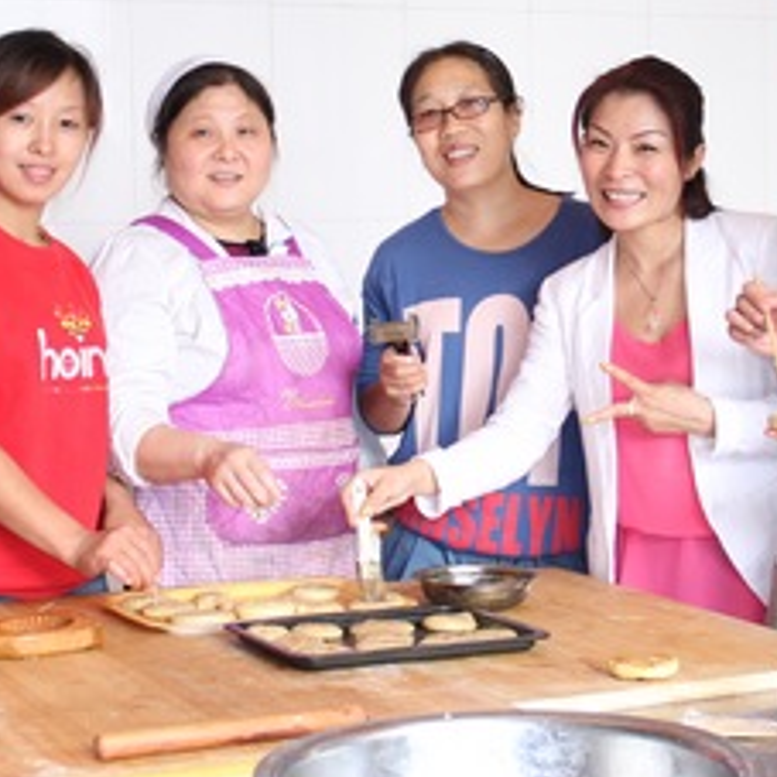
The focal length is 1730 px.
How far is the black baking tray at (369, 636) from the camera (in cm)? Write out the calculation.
Edge pixels: (247, 648), (535, 626)
Real span ≈ 29.6 cm
Span in the image = √((535 − 247)² + (648 − 626)²) = 289 px
Distance from the camera = focal length × real span ÷ span in the image = 1730 × 29.6 ÷ 289 = 177.2 cm
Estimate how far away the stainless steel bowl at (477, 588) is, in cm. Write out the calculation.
Edge pixels: (418, 581), (532, 581)
Real span ≈ 13.4 cm
Span in the image = 532 − 418 = 114 px
Distance from the camera = focal length × real span ÷ span in the image = 1730 × 13.4 ÷ 114 = 203.4 cm
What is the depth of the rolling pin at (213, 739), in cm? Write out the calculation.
Edge pixels: (92, 749), (365, 715)
Real span ≈ 23.0 cm
Span in the image = √((365 − 92)² + (749 − 715)²) = 275 px
Distance from the camera = focal length × real span ÷ span in the image = 1730 × 23.0 ÷ 275 = 144.7 cm
